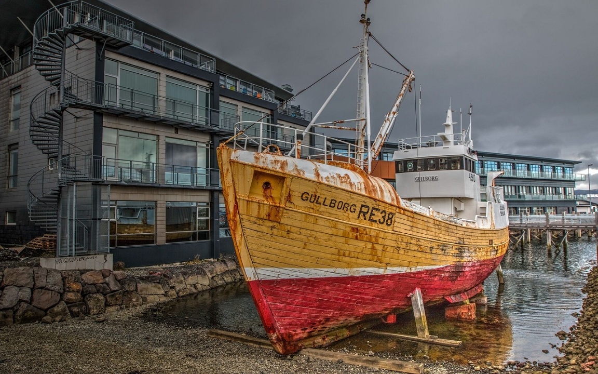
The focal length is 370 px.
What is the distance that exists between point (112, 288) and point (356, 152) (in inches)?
424

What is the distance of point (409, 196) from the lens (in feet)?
54.3

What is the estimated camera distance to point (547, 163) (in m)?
67.6

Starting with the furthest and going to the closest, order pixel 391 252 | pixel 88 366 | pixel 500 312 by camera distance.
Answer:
pixel 500 312 > pixel 391 252 > pixel 88 366

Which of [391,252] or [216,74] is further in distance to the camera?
[216,74]

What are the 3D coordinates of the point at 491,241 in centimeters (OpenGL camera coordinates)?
(843, -240, -1623)

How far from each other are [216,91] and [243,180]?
16.7 meters

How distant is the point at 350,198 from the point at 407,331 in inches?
211

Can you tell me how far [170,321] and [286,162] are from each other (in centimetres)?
797

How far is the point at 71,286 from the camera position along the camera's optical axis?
13352 mm

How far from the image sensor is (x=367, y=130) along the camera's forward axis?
501 inches

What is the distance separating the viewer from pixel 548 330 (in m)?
12.9

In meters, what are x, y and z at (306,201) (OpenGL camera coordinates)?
(0.19, -0.37, -9.16)

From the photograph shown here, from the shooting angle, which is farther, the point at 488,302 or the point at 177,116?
the point at 177,116

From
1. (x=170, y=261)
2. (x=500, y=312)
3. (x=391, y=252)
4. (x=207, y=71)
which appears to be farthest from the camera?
(x=207, y=71)

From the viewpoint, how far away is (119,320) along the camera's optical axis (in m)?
12.8

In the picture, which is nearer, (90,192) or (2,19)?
(90,192)

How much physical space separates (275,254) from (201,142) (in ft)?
51.1

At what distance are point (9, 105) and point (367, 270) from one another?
26331 mm

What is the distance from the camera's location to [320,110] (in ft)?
41.9

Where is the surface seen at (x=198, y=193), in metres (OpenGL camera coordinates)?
(-5.98, -0.39, -22.03)

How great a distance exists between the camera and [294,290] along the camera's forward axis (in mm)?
9273

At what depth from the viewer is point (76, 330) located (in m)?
11.5
